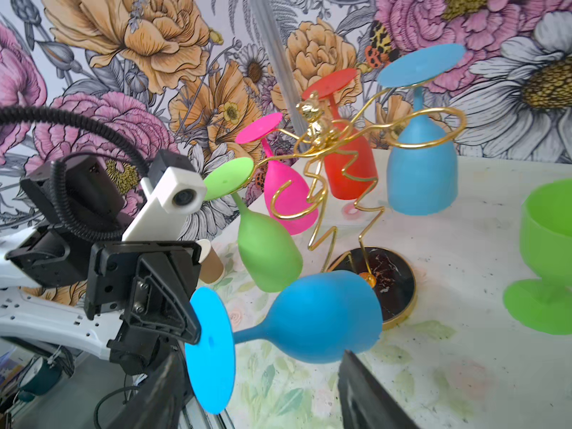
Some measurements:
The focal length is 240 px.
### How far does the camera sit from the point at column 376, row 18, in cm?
About 57.9 centimetres.

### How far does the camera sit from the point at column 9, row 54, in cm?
About 43.5 centimetres.

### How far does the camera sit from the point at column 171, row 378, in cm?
About 7.2 centimetres.

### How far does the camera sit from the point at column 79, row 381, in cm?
About 54.0 centimetres.

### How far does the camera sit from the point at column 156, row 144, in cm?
About 64.2 centimetres.

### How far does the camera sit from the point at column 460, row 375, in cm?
About 32.6 centimetres.

